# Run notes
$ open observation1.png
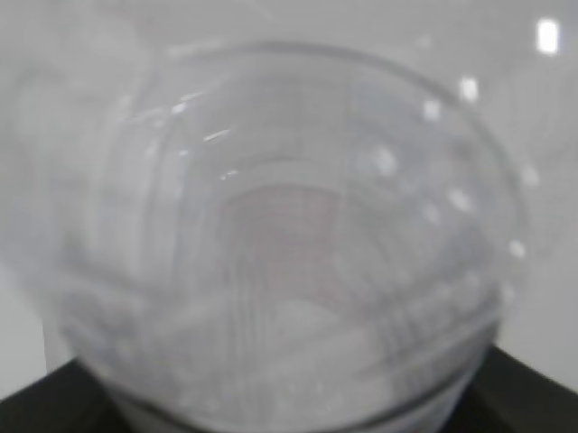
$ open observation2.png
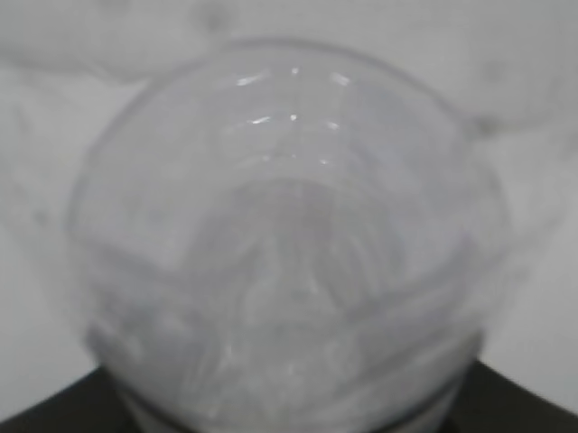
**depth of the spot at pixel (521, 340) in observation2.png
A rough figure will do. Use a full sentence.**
From where the picture was taken, the spot at pixel (521, 340) in observation2.png is about 198 mm away.

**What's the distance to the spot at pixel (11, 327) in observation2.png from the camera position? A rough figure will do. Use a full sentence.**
The spot at pixel (11, 327) in observation2.png has a depth from the camera of 201 mm.

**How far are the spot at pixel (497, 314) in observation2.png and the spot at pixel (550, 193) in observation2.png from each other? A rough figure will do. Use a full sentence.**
The spot at pixel (497, 314) in observation2.png and the spot at pixel (550, 193) in observation2.png sit about 102 mm from each other.

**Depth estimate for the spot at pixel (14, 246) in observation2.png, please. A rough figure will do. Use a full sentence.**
The camera sees the spot at pixel (14, 246) in observation2.png at a depth of 237 mm.

